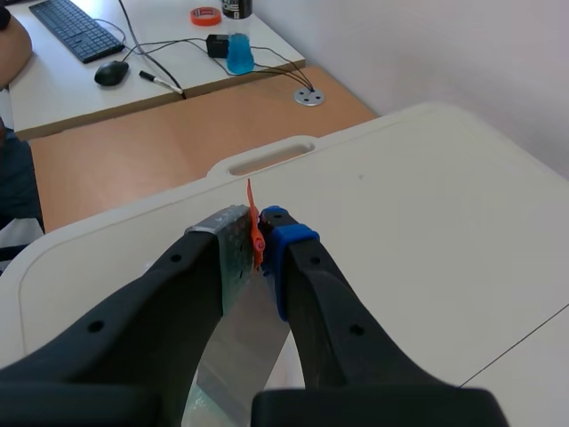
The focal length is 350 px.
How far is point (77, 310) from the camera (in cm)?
27.0
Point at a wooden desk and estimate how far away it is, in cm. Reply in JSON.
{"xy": [161, 133], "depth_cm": 74.5}
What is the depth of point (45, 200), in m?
0.62
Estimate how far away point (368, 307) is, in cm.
28.6
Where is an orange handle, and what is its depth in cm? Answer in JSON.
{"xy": [255, 233], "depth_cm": 12.1}
